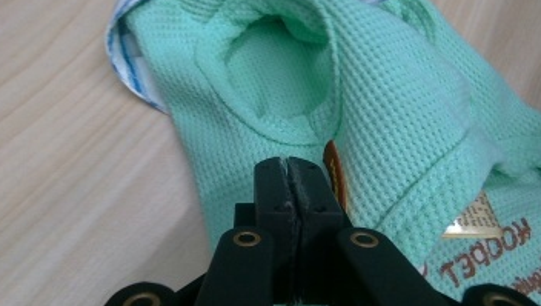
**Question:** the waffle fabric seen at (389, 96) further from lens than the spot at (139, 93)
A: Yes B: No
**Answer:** B

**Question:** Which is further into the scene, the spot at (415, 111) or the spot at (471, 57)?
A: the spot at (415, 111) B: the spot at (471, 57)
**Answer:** B

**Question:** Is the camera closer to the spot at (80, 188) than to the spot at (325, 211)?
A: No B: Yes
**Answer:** A

